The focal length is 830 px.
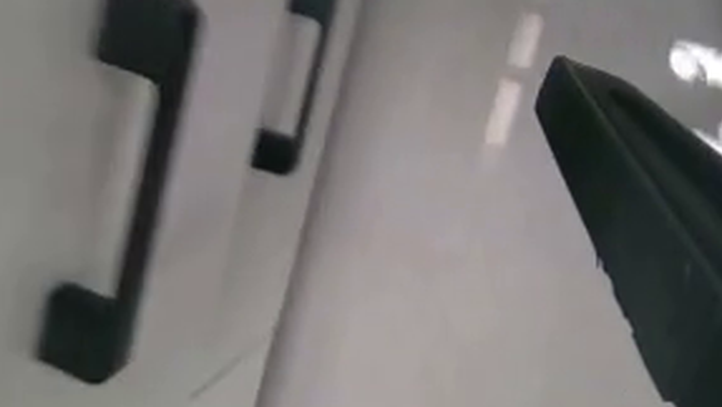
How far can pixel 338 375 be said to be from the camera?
0.661 m

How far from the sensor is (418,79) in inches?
23.68

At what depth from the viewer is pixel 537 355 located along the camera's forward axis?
2.015ft

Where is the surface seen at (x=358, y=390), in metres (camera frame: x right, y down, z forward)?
(-0.007, 0.142, 0.659)

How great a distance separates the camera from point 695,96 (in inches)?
21.88

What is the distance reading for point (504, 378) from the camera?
0.623 metres

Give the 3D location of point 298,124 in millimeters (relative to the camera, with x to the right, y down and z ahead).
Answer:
(-34, -41, 430)

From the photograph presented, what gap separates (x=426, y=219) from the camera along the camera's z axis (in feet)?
2.031

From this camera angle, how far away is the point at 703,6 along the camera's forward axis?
1.788 ft

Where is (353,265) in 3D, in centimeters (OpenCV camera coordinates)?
(-1.0, 4.6, 64.1)

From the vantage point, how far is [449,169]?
607 millimetres

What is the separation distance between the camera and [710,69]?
1.806 feet

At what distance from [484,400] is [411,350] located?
59mm
